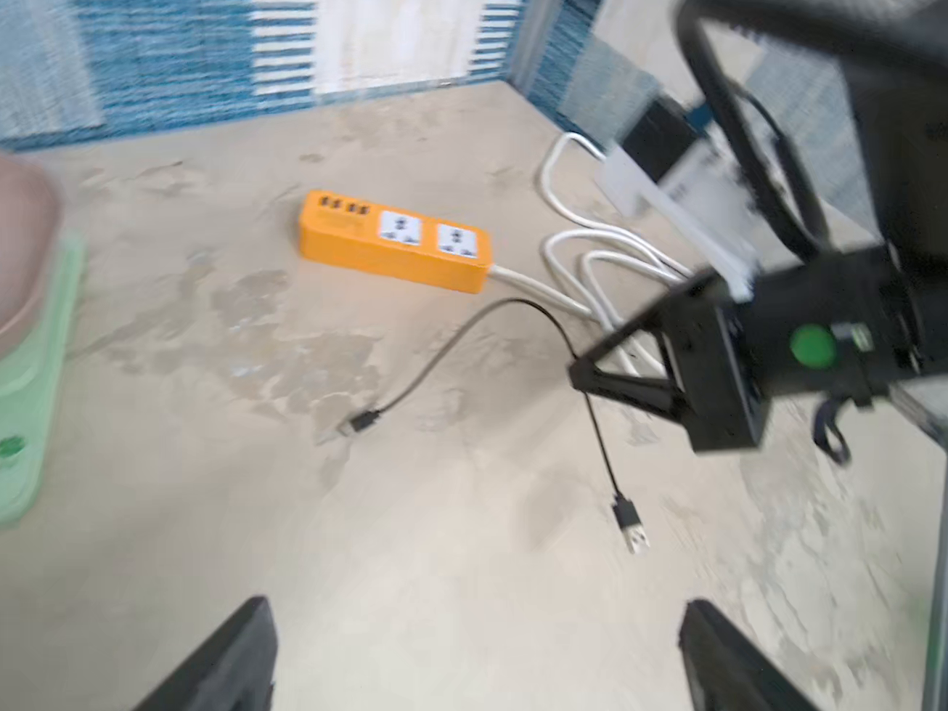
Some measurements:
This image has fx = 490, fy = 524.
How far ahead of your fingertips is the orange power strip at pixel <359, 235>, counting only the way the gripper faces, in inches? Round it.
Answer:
13 in.
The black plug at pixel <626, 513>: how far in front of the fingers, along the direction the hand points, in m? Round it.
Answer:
0.19 m.
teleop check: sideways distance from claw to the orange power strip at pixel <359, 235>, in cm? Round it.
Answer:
Left by 10 cm.
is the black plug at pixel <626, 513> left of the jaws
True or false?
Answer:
False.
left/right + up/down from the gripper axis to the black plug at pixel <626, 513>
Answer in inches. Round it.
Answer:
Right by 4 in and down by 6 in.
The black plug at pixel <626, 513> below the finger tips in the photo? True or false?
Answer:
False.
